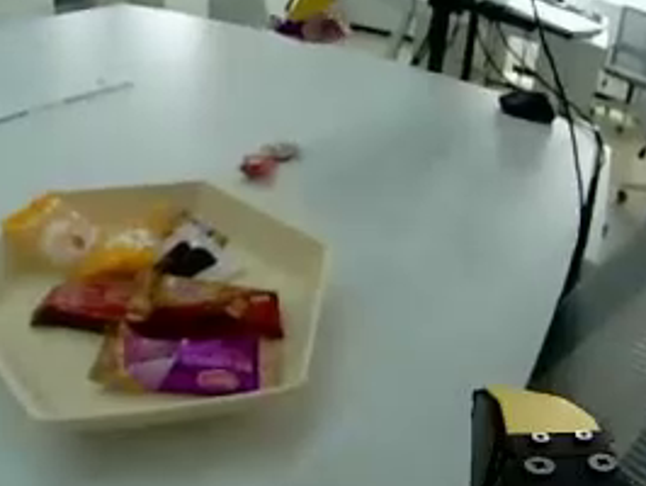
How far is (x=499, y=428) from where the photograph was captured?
102 mm

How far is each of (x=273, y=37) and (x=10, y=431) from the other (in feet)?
3.000

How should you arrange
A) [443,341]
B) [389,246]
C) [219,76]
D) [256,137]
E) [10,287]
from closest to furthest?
[10,287] → [443,341] → [389,246] → [256,137] → [219,76]

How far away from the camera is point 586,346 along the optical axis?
0.323 m

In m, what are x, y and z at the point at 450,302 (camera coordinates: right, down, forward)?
(0.088, 0.041, 0.341)

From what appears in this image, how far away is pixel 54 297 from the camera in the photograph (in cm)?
25.8

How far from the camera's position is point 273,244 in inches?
13.05

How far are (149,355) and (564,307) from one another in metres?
0.307

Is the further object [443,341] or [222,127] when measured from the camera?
[222,127]

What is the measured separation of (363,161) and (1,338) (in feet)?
1.228

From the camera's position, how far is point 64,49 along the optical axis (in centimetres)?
76.6

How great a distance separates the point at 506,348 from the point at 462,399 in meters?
0.057

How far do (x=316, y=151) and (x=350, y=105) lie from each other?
0.164 m

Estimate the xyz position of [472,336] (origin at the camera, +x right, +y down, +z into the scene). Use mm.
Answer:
(97, 60, 315)

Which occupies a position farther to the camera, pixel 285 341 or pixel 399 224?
pixel 399 224

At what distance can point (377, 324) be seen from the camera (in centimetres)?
31.3

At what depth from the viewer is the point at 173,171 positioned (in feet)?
1.447

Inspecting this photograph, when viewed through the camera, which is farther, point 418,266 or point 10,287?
point 418,266

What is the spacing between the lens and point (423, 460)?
0.772 feet

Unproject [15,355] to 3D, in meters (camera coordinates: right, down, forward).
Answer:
(-0.155, 0.064, 0.228)

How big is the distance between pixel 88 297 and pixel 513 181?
1.427 ft

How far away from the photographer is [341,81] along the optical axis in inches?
29.26

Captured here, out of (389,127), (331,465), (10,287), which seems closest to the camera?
(331,465)
